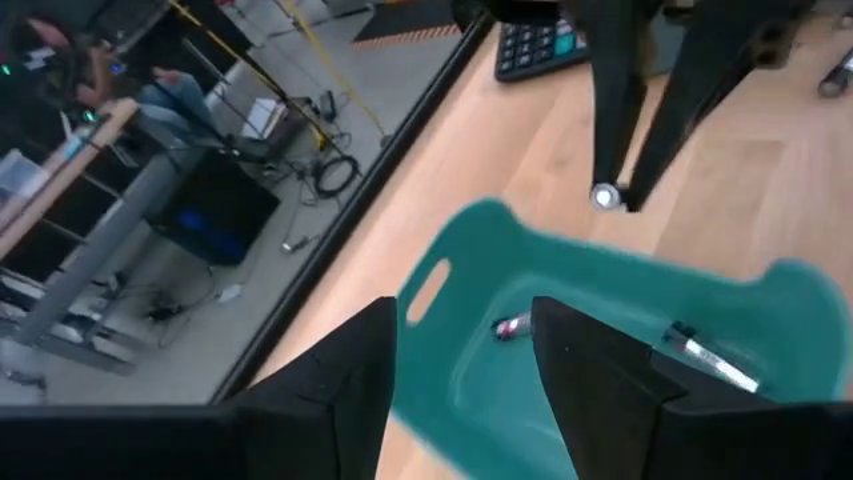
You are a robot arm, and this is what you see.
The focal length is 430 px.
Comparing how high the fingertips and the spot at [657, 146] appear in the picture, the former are lower.
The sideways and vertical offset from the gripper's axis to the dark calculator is 10.3cm right and 9.5cm up.
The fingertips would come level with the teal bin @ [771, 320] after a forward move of 8.0cm.
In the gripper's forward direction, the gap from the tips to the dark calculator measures 40.4cm.
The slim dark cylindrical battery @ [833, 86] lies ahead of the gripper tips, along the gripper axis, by 20.7cm.
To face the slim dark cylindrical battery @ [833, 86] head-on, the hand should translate 25.7cm right and 5.7cm up.
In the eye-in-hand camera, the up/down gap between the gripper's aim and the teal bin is 4.6cm down.
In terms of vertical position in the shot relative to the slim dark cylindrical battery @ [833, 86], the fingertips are further down.
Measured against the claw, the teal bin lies right.
